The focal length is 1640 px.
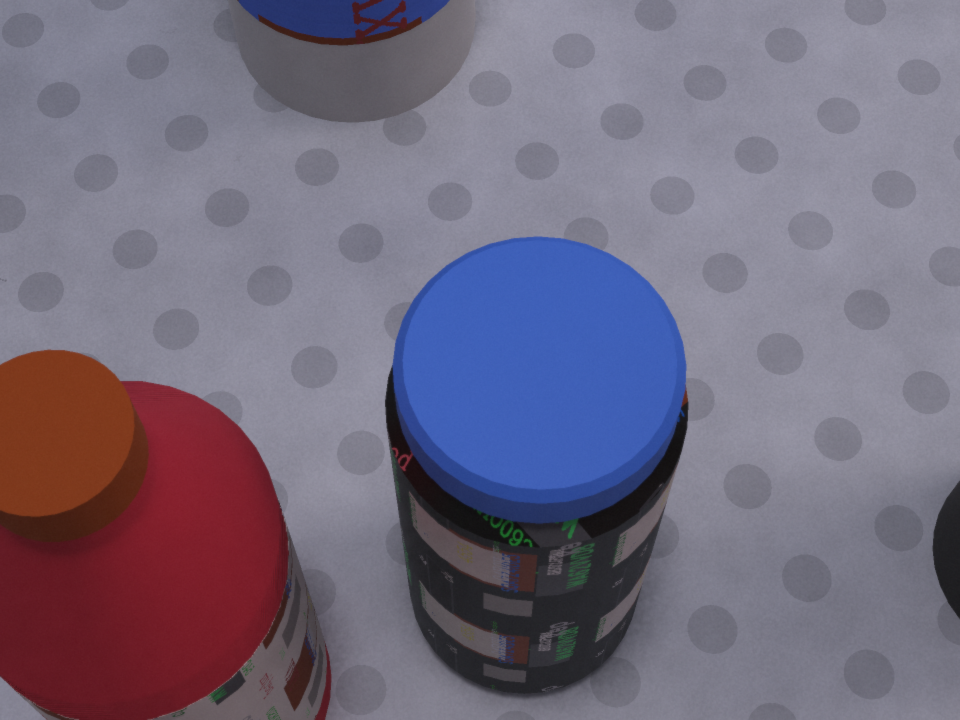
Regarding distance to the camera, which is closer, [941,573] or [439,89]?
[941,573]

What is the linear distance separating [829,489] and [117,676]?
224 millimetres

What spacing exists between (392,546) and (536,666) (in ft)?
0.214

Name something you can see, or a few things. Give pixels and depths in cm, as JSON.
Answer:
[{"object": "jar", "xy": [533, 456], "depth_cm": 30.2}]

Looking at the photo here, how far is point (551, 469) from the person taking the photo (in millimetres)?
301

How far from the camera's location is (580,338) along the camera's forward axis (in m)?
0.312

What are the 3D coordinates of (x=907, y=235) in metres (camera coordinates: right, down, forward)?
(0.127, -0.037, 0.487)

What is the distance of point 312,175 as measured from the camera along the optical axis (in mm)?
496

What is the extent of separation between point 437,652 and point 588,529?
123 millimetres

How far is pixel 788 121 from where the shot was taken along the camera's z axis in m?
0.504

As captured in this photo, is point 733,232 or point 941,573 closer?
point 941,573

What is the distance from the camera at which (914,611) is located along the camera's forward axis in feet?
1.440

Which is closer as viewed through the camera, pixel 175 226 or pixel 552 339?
pixel 552 339

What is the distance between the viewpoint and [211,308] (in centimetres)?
47.7

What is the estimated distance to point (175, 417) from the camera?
31.1 centimetres

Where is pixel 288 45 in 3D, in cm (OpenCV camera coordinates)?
(-5.5, -9.1, 47.4)

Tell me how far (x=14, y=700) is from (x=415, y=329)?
0.610 feet

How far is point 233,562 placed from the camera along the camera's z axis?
12.13 inches
